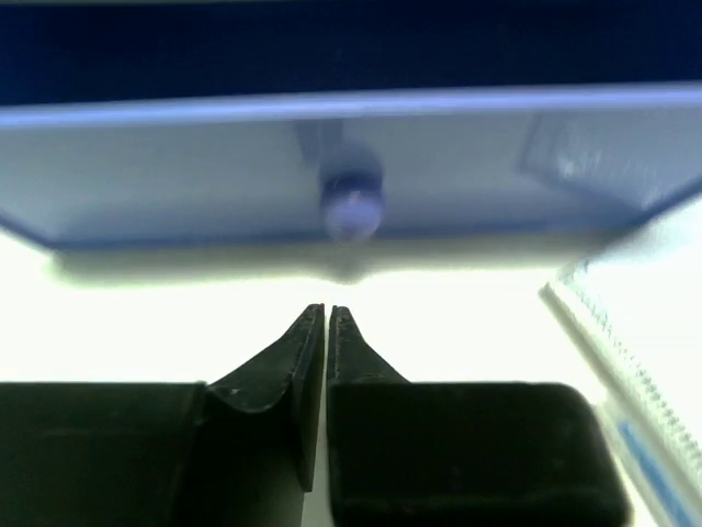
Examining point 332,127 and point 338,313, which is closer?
point 332,127

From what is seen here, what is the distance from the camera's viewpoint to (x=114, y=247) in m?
0.159

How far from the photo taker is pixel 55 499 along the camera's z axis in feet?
0.096

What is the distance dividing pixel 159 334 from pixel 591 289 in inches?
6.05

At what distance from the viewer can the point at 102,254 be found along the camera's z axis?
6.23 inches

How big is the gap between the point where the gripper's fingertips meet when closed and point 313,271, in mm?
18

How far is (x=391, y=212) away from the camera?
141 millimetres

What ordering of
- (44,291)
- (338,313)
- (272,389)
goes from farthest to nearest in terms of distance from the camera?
(44,291)
(338,313)
(272,389)

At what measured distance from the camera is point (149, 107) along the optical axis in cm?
8.6

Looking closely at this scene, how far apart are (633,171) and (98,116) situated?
13.4cm

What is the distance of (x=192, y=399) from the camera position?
3.8 cm

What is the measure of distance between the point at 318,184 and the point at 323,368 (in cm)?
5.9

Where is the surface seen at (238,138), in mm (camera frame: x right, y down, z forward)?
(-23, -29, 96)

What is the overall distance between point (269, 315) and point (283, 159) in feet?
0.210

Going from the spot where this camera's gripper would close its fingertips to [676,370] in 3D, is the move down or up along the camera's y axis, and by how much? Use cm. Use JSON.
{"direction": "down", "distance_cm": 1.8}

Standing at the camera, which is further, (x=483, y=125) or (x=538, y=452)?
(x=483, y=125)

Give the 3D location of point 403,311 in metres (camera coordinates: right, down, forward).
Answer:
(0.021, 0.015, 0.153)

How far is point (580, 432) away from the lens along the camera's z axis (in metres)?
0.032

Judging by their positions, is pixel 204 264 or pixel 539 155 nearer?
pixel 539 155

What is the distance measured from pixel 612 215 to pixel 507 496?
150mm

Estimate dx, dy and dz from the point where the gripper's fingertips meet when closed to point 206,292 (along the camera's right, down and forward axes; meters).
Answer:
(-0.043, -0.008, 0.005)

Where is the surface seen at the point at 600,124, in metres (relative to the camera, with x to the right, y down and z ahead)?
(0.058, -0.032, 0.096)

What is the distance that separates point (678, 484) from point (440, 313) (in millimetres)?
91

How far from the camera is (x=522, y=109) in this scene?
0.297 ft

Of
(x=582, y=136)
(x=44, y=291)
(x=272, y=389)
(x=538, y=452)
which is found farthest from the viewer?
(x=44, y=291)

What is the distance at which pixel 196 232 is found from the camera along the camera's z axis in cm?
14.9

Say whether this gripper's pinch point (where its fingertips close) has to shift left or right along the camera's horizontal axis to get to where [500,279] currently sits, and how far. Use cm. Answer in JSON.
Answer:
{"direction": "right", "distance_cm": 6.3}
